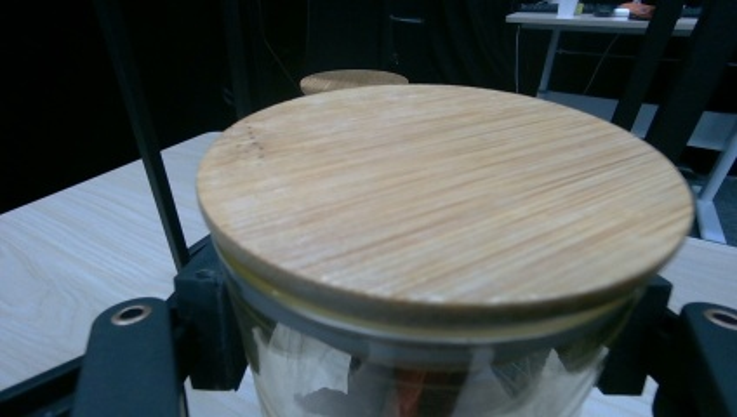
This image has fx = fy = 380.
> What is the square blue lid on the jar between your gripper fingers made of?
The lid isn't square or blue; it is round and light brown, and it looks like wood.
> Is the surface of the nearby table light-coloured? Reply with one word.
Yes
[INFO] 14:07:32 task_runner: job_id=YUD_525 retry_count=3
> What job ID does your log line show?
The job ID in the log is YUD_525.
> Looking at this photo, what's the depth of the spot at pixel (272, 296) in cm?
4.8 centimetres
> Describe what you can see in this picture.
A clear container with a round wooden top sits between two dark gripper fingers above a pale table, with another round tan object behind it and a desk in the dark background.
